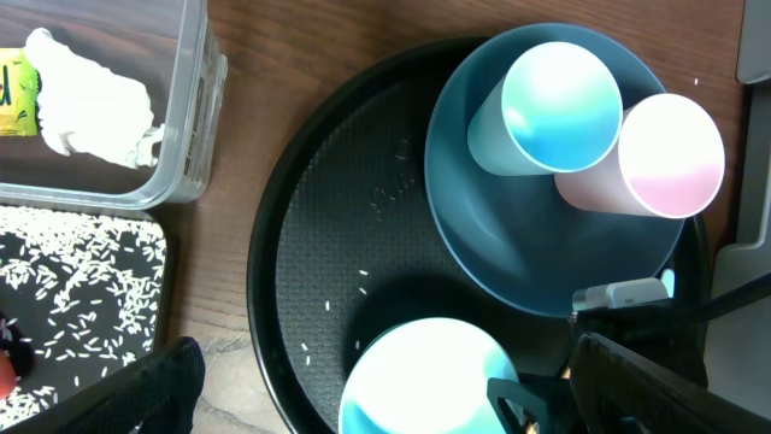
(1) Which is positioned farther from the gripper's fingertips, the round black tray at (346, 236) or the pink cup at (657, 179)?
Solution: the pink cup
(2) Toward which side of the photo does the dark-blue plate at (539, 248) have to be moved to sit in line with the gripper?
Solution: left
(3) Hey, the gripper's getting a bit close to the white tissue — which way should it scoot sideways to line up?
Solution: left
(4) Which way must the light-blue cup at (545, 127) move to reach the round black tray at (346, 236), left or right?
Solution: left
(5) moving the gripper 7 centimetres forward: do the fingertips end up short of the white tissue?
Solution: yes
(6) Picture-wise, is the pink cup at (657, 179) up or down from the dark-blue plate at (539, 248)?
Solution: up
